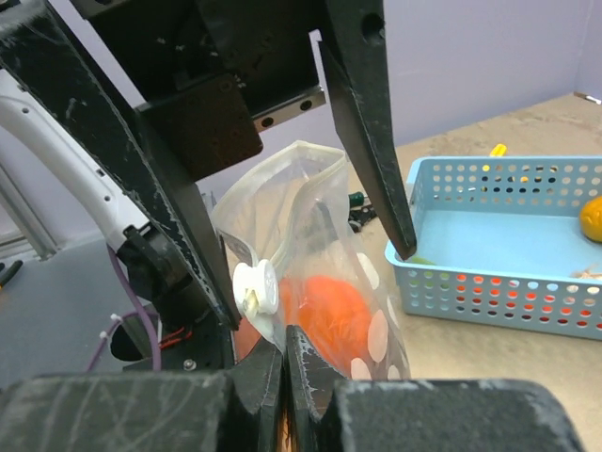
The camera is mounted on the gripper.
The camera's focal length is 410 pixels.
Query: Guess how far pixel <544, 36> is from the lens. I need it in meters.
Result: ~0.743 m
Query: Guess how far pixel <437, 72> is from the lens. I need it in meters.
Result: ~0.736 m
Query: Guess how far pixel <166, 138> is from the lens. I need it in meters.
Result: ~0.165 m
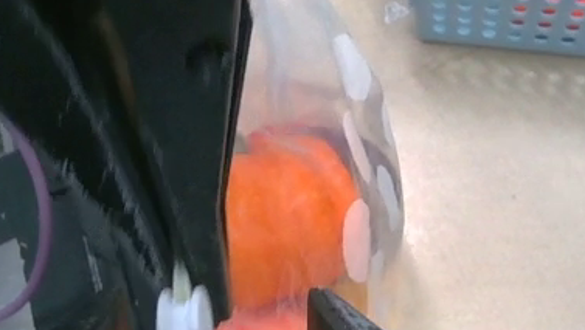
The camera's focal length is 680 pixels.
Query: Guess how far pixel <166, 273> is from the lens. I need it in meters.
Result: ~0.143 m
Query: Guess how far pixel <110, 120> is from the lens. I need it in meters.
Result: ~0.113 m
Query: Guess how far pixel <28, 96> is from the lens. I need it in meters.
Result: ~0.104 m
